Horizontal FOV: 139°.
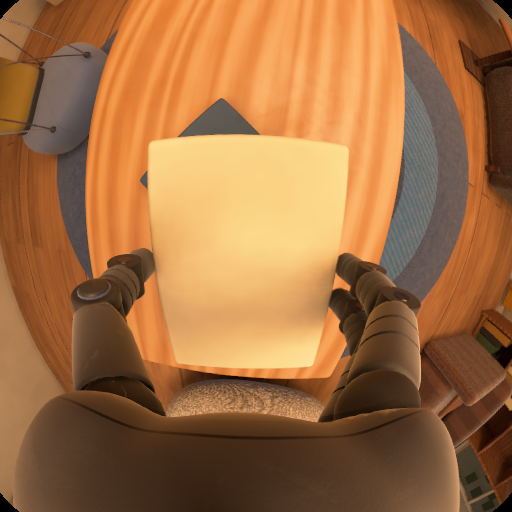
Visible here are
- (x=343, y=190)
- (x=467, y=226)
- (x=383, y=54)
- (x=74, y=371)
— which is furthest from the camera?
(x=467, y=226)

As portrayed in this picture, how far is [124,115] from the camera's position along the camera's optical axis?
0.257 m

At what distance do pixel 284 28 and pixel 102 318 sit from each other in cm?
45.6

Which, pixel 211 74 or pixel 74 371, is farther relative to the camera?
pixel 211 74

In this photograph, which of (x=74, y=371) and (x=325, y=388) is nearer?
(x=74, y=371)

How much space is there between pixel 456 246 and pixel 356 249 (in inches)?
43.27

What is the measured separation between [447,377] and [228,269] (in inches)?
61.29

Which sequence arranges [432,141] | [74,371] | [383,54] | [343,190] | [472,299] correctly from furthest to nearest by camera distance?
[472,299]
[432,141]
[383,54]
[343,190]
[74,371]

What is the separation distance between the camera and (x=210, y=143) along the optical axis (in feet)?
0.388

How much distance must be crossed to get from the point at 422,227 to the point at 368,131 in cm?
79.6

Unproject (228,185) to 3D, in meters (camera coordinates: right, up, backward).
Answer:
(-0.017, 0.045, -0.128)

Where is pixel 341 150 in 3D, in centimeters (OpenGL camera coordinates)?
(5.7, 7.0, -12.0)

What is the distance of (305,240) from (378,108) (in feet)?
1.077

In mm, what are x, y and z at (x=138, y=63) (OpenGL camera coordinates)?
(-211, 346, -221)

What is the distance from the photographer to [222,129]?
25.8 cm

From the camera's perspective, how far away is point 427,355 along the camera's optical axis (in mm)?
1030

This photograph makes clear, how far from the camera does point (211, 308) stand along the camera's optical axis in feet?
0.518

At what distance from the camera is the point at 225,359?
0.582 feet

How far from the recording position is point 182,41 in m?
0.212

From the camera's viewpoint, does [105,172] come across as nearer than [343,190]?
No

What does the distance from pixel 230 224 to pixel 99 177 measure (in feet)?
1.102

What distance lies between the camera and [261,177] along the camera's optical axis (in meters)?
0.127

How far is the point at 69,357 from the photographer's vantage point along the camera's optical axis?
1.108 metres
